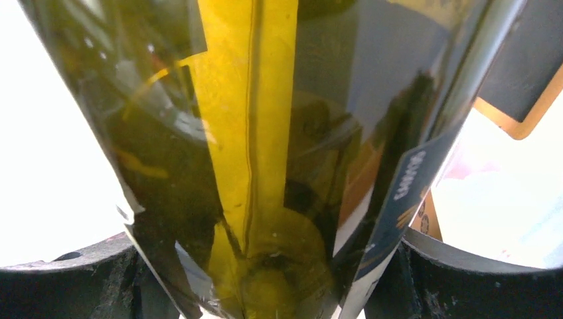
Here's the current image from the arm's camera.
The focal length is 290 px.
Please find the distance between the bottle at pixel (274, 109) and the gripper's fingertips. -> 10.6 centimetres.
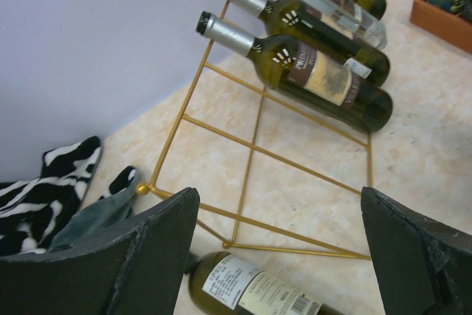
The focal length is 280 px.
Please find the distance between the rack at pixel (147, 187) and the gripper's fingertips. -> 15.3 centimetres.
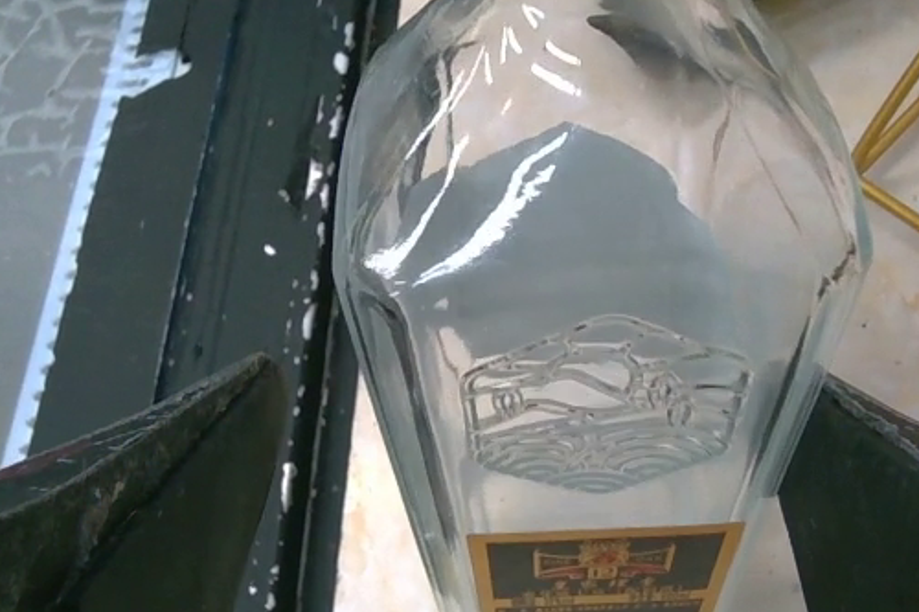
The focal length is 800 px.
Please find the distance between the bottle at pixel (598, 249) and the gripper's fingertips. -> 7.0 centimetres.
